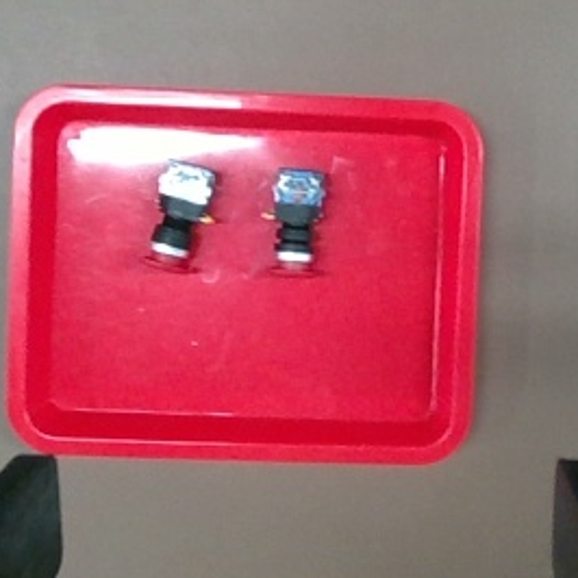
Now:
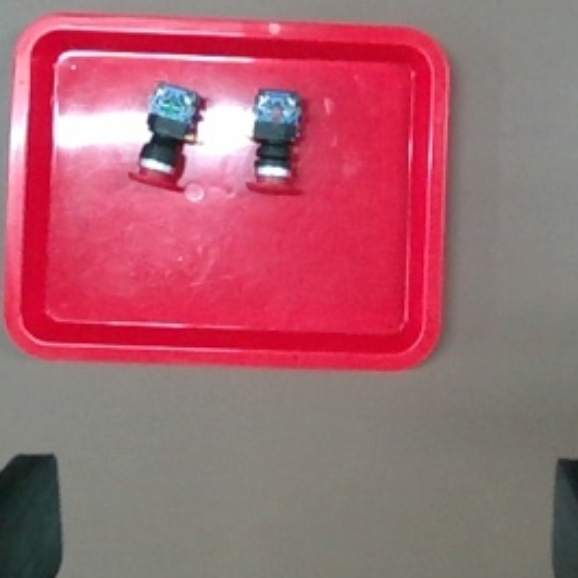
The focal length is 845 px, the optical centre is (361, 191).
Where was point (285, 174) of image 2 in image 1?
[307, 259]
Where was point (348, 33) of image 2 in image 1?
[376, 108]
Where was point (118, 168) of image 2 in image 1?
[127, 248]
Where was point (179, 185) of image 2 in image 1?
[193, 267]
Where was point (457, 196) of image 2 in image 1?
[488, 277]
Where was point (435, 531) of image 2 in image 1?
out of view
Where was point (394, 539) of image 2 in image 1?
out of view
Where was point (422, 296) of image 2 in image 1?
[452, 387]
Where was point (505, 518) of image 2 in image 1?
out of view
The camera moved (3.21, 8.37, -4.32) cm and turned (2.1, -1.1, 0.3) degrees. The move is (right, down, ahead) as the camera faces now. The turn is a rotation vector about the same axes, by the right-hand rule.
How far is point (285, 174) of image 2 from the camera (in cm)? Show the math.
Same point in image 1: (307, 259)
Lens distortion: small
With the camera's turn undone = (307, 259) rotated by (-2.1, 1.1, -0.3) degrees = (324, 290)
Shift in y = 290 - 174 = 116 px
Pixels from centre = 290 - 191 = 99 px
Depth = (focal length × move down - pixels from centre × move ahead) / shift = (845 × 8.37 - 99 × (-4.32)) / 116 = (7072.65 - (-427.68)) / 116 = 7500.33 / 116 = 64.7 cm
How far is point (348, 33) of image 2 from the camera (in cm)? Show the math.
Same point in image 1: (376, 108)
Lens distortion: small
With the camera's turn undone = (376, 108) rotated by (-2.1, 1.1, -0.3) degrees = (392, 139)
Shift in y = 139 - 33 = 106 px
Pixels from centre = 139 - 191 = -52 px
Depth = (focal length × move down - pixels from centre × move ahead) / shift = (845 × 8.37 - (-52) × (-4.32)) / 106 = (7072.65 - 224.64) / 106 = 6848.01 / 106 = 64.6 cm
